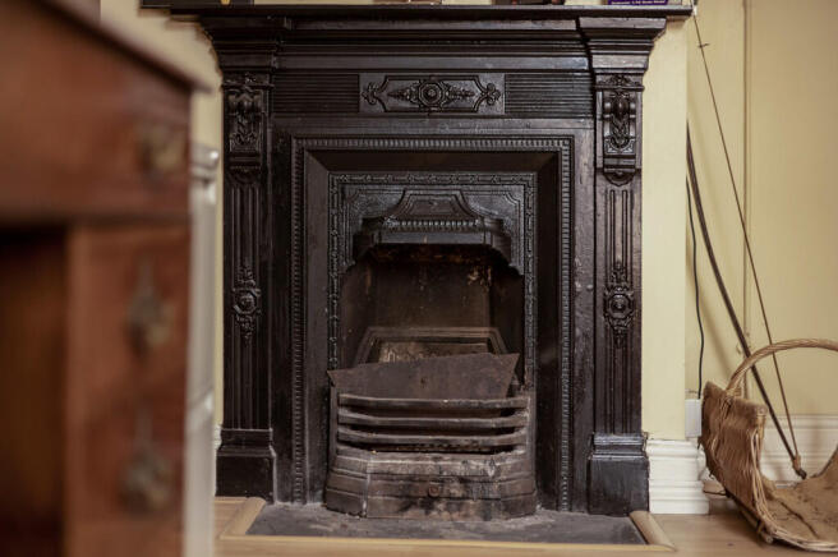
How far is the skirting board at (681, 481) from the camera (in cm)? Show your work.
Edge pixels: (677, 440), (677, 514)
Physical size: about 17.2 cm
Size in the image = 514 - 440 = 74 px
Focal length: about 1160 px
Depth = focal length * physical size / size in the image = 1160 * 17.2 / 74 = 269.6 cm
